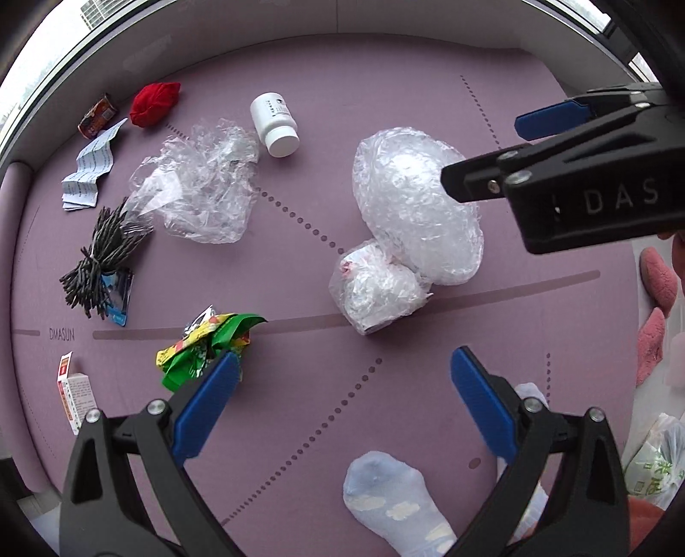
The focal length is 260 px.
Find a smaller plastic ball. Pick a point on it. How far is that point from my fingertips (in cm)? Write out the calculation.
Where the fingertips would meet: at (344, 346), depth ~ 13.1 cm
Smaller plastic ball: at (377, 287), depth ~ 19.3 cm
Forward = object depth - fingertip depth = 19.3 - 13.1 = 6.2 cm
Right of the fingertips ~ 2.4 cm
Down from the fingertips ~ -2.8 cm
Straight-line distance = sqrt(forward**2 + right**2 + down**2) = sqrt(6.2**2 + 2.4**2 + (-2.8)**2) = 7.2 cm
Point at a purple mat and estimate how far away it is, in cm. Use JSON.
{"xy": [385, 86], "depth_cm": 28.1}
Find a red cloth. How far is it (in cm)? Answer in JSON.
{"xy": [152, 103], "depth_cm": 24.7}
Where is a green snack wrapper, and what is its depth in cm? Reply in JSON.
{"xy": [206, 347], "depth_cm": 18.8}
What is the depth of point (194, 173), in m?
0.206
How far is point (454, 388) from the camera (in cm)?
22.7
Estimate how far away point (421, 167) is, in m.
0.159
